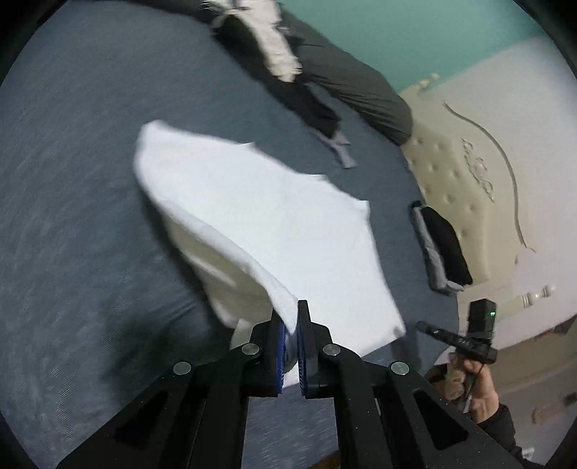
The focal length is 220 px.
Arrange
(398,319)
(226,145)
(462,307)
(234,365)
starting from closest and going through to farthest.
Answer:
(234,365), (226,145), (398,319), (462,307)

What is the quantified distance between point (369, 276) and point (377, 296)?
4.1 cm

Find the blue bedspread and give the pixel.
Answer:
[72, 188]

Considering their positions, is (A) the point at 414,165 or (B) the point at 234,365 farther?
(A) the point at 414,165

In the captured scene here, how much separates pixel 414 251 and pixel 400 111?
798 millimetres

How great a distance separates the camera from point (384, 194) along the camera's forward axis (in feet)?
2.087

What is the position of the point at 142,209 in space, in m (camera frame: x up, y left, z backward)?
(0.035, 0.147, -0.184)

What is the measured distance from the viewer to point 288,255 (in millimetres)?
290

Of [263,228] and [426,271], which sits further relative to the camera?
[426,271]

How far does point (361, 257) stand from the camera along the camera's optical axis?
404 mm

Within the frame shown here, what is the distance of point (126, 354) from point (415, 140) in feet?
4.555

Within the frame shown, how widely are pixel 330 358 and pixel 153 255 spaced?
7.19 inches

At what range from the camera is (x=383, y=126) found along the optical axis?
0.939 metres

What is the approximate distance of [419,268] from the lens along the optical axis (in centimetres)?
61.4

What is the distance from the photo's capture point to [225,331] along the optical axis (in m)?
0.199

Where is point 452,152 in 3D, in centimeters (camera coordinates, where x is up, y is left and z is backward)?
(46.1, -81.4, -82.2)

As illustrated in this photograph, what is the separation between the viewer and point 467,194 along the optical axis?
770 millimetres

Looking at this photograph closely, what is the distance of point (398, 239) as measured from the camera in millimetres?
574

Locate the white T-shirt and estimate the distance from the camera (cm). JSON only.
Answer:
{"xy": [274, 224], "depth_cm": 29.2}
